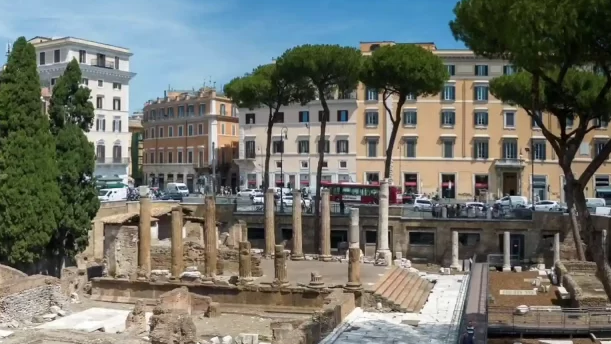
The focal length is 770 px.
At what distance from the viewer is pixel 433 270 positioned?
1591 inches

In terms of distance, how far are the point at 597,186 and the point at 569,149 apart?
3955 centimetres

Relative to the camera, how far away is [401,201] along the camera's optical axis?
51.4 m

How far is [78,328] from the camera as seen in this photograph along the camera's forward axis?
24.9m

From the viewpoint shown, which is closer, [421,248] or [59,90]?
[59,90]

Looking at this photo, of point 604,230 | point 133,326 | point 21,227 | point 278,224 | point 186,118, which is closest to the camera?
point 133,326

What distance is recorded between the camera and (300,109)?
6119cm

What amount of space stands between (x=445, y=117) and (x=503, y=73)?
512 centimetres

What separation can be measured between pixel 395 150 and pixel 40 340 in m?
41.0

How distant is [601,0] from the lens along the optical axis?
16.3 m

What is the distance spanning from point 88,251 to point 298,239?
1119 centimetres

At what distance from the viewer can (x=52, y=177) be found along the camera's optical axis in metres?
33.4

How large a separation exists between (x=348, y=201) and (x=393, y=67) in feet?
33.5

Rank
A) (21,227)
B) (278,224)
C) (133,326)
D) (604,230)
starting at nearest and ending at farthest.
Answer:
(133,326)
(21,227)
(604,230)
(278,224)

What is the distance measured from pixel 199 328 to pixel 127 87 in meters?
40.3

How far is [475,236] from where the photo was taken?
4209 cm

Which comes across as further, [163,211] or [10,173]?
[163,211]

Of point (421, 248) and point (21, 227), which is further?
point (421, 248)

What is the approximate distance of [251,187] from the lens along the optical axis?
64650mm

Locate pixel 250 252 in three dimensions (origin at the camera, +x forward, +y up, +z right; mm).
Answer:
(31598, -3311, -2263)

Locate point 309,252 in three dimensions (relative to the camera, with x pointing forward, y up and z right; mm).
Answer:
(43681, -4570, 226)

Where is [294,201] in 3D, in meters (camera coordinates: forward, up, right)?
(38.29, -1.47, -0.55)

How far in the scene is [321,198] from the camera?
38.5 metres
